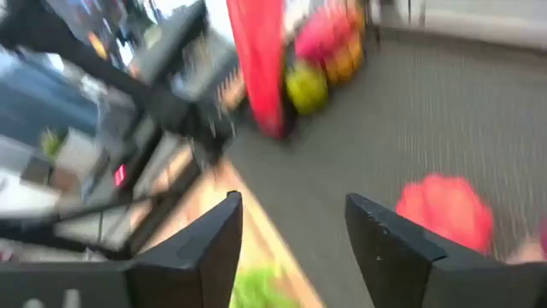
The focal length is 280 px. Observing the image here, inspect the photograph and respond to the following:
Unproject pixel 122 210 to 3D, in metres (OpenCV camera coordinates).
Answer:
(-0.323, 0.117, 0.601)

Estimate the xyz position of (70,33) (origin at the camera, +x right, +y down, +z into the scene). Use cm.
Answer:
(-32.3, -19.8, 44.3)

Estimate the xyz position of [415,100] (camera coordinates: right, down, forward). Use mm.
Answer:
(198, -76, 377)

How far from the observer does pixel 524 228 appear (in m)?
0.249

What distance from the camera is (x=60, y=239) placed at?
568 millimetres

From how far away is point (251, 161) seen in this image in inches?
21.59

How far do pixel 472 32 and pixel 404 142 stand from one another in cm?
16.7

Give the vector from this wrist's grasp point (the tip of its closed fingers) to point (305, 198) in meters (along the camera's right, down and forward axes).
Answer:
(0.042, 0.045, 0.313)

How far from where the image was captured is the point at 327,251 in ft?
1.183

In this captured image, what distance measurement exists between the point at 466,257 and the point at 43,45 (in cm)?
56.4

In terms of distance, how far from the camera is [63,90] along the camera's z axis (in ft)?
12.873

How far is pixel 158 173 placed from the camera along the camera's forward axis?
0.791 metres

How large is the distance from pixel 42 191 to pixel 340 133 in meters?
5.515

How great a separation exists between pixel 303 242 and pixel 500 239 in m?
0.219

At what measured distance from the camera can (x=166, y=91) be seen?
0.541m

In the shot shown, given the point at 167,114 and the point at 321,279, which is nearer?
the point at 321,279

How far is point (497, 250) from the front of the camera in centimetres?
25.4

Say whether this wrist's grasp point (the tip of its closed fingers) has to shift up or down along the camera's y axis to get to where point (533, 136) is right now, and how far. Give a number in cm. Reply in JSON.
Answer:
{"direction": "up", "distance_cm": 3.8}

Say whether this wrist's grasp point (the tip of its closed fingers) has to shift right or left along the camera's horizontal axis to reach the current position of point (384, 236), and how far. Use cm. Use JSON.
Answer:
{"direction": "right", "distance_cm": 2.1}

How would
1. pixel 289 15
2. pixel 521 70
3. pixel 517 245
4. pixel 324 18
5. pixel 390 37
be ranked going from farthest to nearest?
pixel 289 15 > pixel 390 37 > pixel 324 18 > pixel 521 70 > pixel 517 245

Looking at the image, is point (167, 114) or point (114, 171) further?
point (114, 171)

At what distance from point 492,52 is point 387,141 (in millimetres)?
161

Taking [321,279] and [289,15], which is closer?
[321,279]

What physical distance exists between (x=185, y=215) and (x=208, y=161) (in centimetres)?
13.0

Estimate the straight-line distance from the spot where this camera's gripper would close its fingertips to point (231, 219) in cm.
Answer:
3.5

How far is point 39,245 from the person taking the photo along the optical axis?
0.549 meters

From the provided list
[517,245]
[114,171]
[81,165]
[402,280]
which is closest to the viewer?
[402,280]
